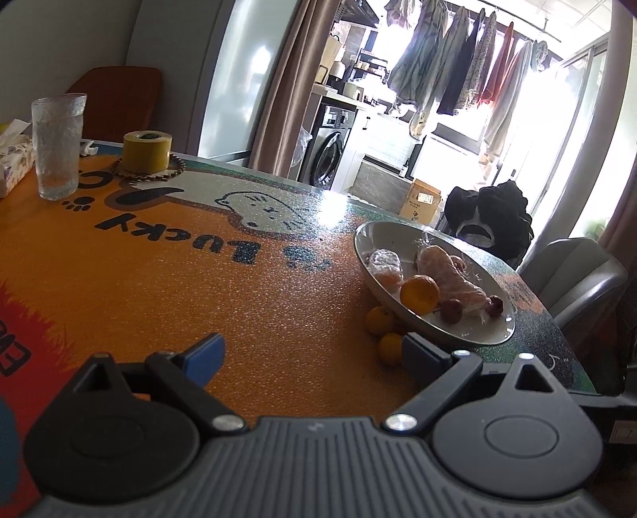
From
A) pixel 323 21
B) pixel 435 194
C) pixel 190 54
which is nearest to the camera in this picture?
pixel 190 54

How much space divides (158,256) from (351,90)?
1.960 metres

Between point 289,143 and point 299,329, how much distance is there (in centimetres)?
119.5

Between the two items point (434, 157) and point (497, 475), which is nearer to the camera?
point (497, 475)

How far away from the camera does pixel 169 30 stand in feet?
2.256

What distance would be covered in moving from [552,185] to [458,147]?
4.311ft

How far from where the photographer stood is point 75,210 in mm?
252

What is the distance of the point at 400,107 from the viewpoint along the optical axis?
2021 millimetres

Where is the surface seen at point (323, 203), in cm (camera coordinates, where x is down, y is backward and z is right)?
(-9.7, -45.8, 1.7)

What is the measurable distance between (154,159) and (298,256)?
0.270 m

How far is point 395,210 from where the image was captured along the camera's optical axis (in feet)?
9.009

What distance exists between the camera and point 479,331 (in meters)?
0.272

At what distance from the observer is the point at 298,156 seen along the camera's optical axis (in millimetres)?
1502

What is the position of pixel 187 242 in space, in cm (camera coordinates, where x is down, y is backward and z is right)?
(-2.3, -27.3, -12.4)

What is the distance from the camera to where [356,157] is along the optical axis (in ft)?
8.208

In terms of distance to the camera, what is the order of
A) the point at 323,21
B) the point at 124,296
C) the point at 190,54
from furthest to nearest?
1. the point at 323,21
2. the point at 190,54
3. the point at 124,296

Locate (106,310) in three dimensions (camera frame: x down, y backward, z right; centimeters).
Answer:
(3.3, -17.6, -15.1)

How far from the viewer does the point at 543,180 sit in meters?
1.217

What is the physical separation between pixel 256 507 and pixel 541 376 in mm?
88

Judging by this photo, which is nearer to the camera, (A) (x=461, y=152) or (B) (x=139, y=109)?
(B) (x=139, y=109)

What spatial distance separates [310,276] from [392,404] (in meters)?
0.146

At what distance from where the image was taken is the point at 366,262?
0.296 meters

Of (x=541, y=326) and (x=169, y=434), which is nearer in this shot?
(x=169, y=434)
